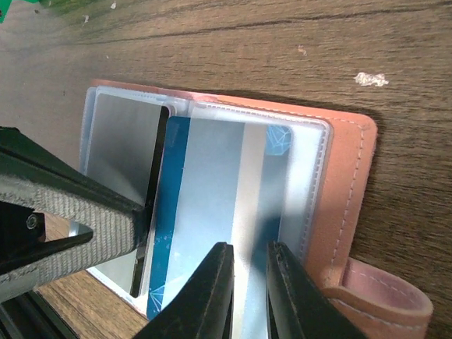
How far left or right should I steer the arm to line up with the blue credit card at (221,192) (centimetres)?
left: 1.0 cm
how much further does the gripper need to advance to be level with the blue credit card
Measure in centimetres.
1.9 cm
